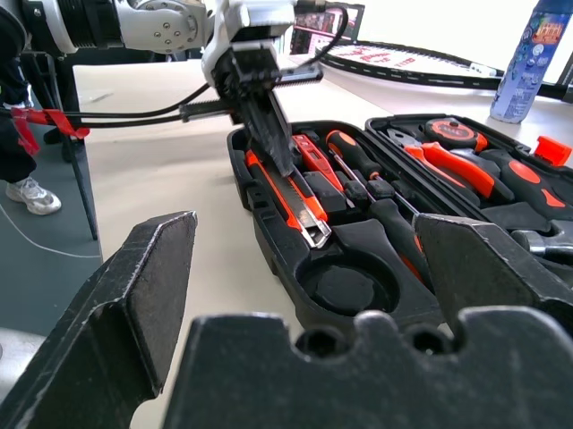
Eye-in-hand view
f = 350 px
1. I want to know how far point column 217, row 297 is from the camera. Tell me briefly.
From where the picture was taken, point column 217, row 297 is about 19.5 centimeters away.
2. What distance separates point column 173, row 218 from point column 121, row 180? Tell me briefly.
From point column 173, row 218 to point column 121, row 180 it is 23.6 centimeters.
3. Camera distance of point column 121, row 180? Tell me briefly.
Point column 121, row 180 is at a depth of 29.5 centimeters.
